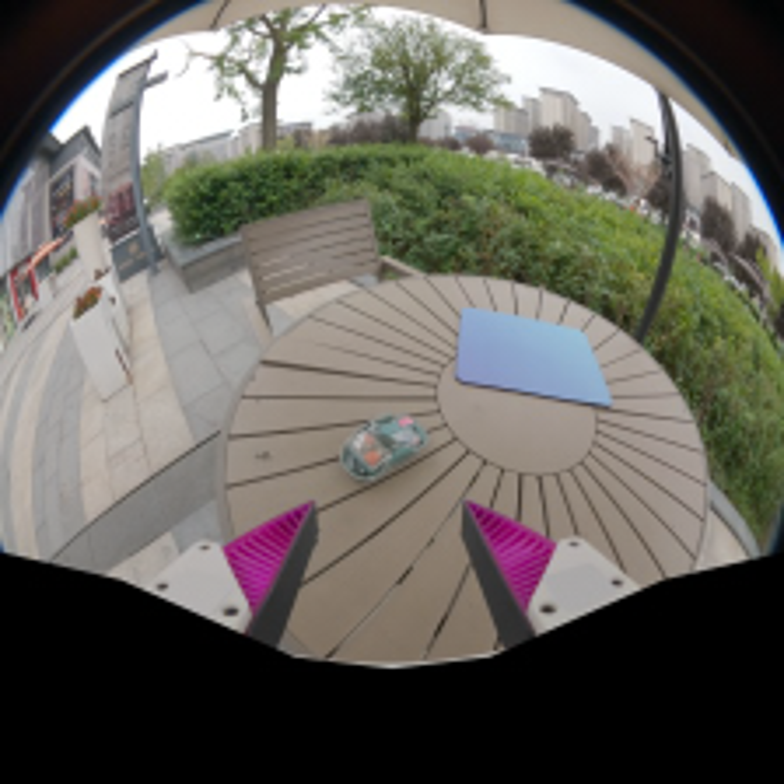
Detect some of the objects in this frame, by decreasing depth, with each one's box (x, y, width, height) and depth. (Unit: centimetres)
brown wooden chair: [242, 200, 178, 132]; 93.6 cm
blue laptop: [455, 308, 157, 98]; 47.0 cm

